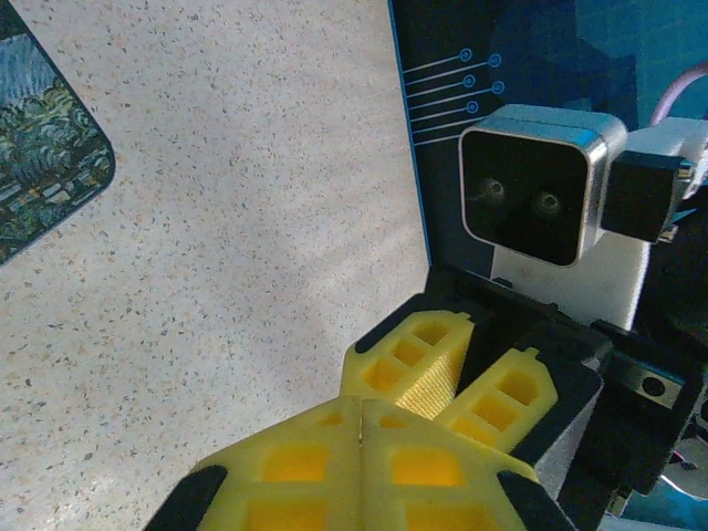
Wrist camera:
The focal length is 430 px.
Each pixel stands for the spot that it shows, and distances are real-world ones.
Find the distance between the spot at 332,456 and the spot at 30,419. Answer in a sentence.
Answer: The spot at 332,456 and the spot at 30,419 sit about 18.8cm from each other.
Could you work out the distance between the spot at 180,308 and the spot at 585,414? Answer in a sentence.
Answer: The Euclidean distance from the spot at 180,308 to the spot at 585,414 measures 22.4cm.
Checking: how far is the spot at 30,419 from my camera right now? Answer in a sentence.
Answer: Judging by eye, the spot at 30,419 is 18.7cm from the camera.
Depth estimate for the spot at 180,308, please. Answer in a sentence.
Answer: The range from the camera to the spot at 180,308 is 26.2cm.
